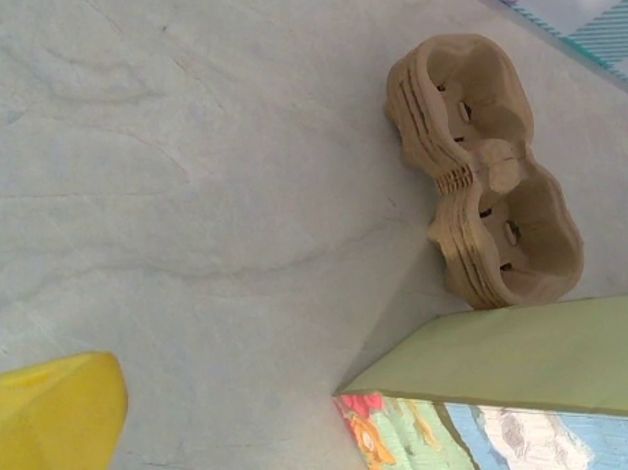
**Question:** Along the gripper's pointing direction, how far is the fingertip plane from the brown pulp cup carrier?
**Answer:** 12 in

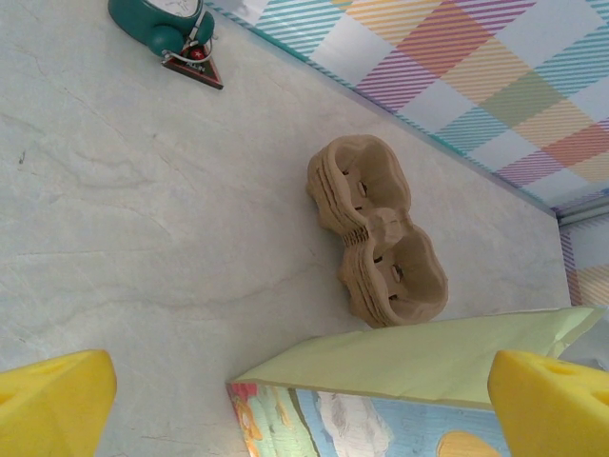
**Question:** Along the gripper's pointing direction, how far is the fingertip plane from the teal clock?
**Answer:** 14 in

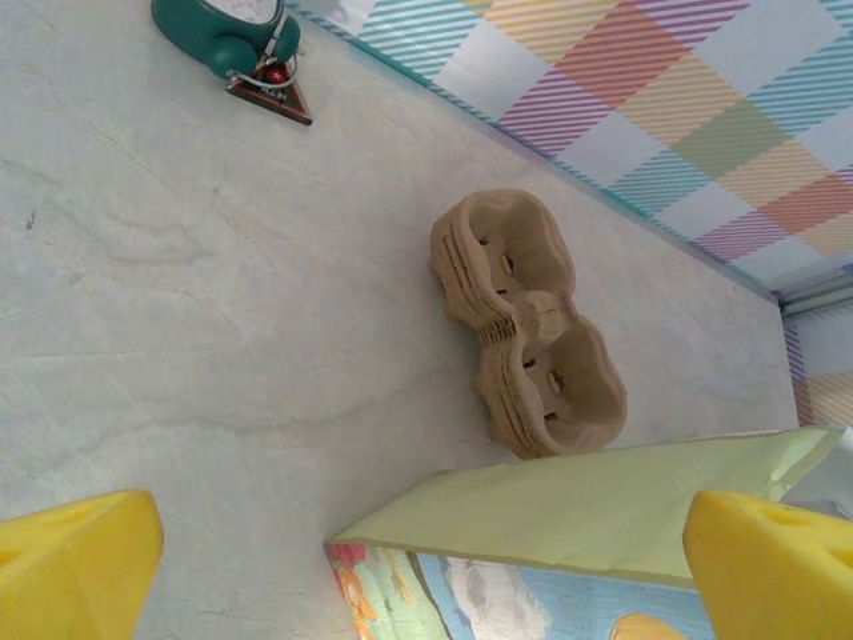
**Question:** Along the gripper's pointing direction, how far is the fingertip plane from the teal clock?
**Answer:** 14 in

